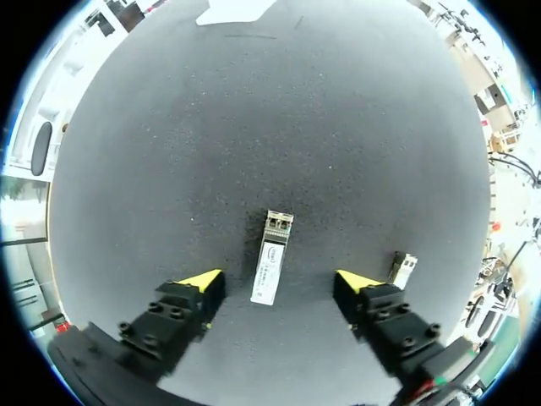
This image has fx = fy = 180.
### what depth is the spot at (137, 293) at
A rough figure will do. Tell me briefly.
The spot at (137, 293) sits 4 inches from the camera.

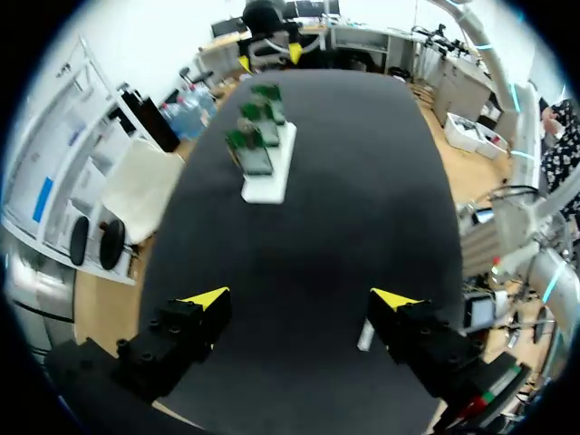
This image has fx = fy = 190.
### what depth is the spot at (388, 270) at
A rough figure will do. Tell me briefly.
The spot at (388, 270) sits 11 inches from the camera.

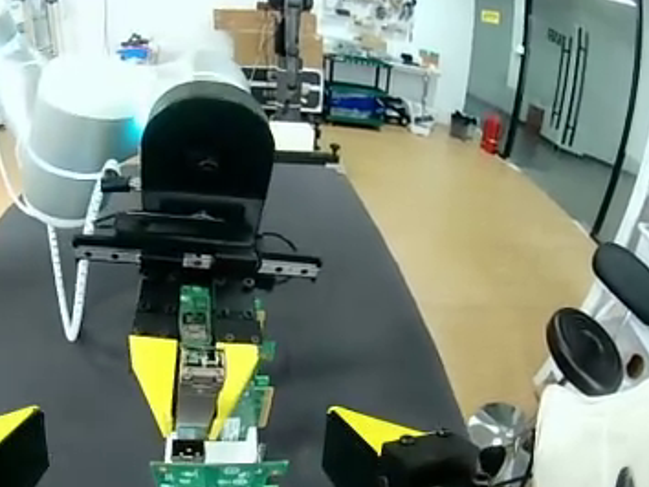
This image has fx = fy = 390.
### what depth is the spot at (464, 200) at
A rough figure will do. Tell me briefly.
The spot at (464, 200) sits 110 inches from the camera.

